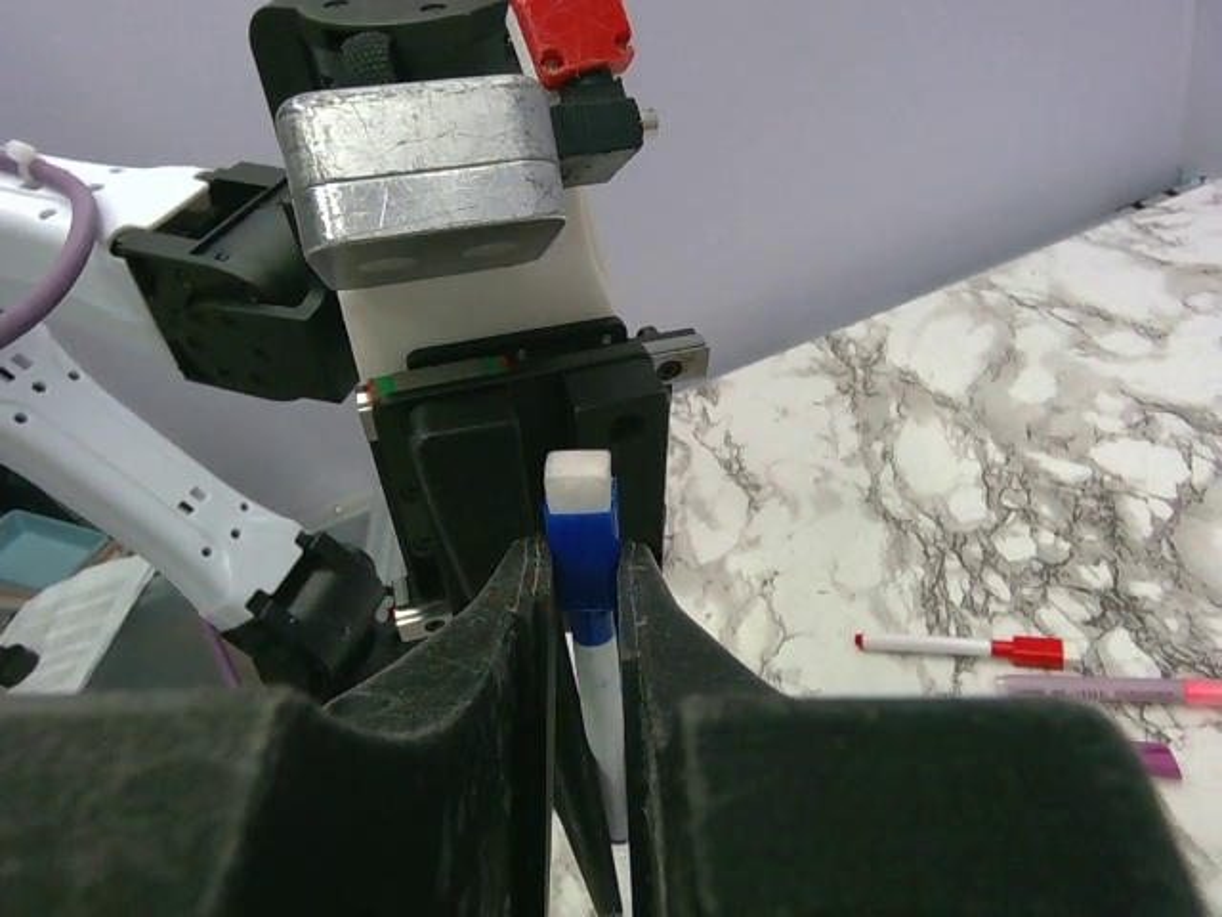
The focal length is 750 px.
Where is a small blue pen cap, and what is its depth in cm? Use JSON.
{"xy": [579, 486], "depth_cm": 12.9}
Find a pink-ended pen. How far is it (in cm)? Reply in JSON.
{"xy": [1186, 692], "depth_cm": 34.6}
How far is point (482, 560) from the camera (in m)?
0.160
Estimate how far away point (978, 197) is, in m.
0.681
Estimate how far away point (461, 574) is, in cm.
16.0
